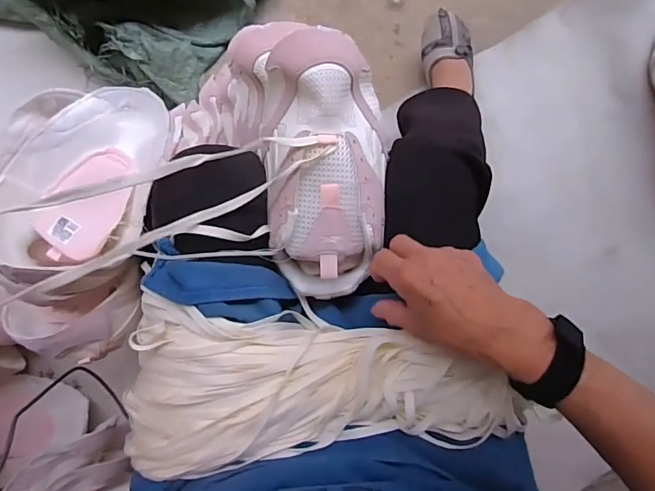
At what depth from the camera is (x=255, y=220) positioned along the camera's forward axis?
1.389 ft

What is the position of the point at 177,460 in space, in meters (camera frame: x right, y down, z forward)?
(-0.125, 0.179, 0.382)

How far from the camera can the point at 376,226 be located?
415 mm

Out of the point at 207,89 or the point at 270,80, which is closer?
the point at 270,80

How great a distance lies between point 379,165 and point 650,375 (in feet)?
2.569

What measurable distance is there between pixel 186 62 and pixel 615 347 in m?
0.940

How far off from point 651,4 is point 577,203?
376 mm

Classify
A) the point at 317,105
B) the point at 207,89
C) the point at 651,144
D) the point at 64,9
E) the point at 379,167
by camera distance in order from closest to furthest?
the point at 317,105 < the point at 379,167 < the point at 207,89 < the point at 64,9 < the point at 651,144

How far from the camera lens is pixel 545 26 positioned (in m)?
0.864

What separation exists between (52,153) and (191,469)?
35.9 cm

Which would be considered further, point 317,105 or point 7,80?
point 7,80

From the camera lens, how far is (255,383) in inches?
15.36

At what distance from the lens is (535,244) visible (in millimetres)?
917

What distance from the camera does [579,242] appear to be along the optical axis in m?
0.901

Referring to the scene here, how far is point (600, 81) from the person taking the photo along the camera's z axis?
85.5cm

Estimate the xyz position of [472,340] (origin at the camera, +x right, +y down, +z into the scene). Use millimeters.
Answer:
(102, 67, 323)

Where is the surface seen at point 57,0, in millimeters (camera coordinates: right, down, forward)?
(-450, -408, 764)

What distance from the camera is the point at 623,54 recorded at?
2.758 ft

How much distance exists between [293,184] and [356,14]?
0.627 metres

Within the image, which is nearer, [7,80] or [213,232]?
[213,232]

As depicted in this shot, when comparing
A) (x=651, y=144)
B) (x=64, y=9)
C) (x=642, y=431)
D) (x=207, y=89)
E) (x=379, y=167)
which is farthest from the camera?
(x=651, y=144)

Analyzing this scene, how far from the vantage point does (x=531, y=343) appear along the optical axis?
314 mm

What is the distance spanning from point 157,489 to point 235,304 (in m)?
0.176
